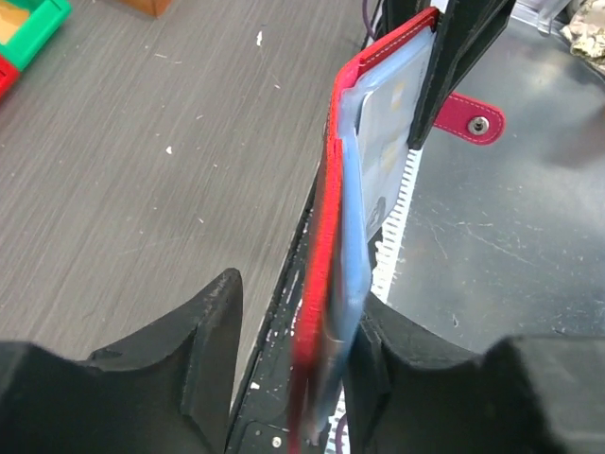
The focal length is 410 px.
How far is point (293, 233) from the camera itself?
1.721 ft

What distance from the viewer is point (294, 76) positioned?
610 mm

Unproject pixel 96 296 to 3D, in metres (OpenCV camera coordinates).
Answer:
(-0.232, 0.078, 0.452)

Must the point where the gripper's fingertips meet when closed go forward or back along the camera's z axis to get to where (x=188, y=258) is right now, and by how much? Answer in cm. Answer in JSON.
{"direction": "forward", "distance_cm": 33.8}

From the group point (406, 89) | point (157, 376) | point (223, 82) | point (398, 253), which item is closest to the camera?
point (157, 376)

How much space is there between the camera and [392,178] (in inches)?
7.33

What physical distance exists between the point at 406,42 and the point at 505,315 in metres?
0.49

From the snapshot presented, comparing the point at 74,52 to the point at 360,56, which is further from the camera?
the point at 74,52

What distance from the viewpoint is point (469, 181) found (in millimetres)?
604

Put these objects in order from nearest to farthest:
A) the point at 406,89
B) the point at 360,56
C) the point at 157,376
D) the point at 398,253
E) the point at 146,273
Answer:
1. the point at 157,376
2. the point at 360,56
3. the point at 406,89
4. the point at 146,273
5. the point at 398,253

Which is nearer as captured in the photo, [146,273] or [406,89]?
[406,89]

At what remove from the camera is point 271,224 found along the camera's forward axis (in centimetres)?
52.3

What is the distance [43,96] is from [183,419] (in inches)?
23.23

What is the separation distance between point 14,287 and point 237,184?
0.28m

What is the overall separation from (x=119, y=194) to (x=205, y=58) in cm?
24.0

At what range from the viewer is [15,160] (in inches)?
19.13

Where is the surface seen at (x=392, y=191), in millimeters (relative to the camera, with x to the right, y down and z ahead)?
(43, -17, 195)

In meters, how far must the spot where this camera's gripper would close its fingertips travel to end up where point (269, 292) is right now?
0.35

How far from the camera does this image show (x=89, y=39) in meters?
0.56

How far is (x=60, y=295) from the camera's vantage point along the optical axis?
1.461ft

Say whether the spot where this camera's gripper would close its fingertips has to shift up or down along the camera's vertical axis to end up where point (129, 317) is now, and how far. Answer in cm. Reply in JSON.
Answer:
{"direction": "down", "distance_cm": 8.3}

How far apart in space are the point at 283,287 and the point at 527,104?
517 millimetres

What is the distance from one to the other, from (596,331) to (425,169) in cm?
31.9

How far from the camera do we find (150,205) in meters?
0.50

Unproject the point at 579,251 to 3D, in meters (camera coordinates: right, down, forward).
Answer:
(0.404, 0.035, 0.600)

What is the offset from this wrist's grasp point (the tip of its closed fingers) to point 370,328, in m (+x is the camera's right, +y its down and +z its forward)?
(0.021, 0.004, -0.059)

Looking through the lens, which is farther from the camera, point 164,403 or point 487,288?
point 487,288
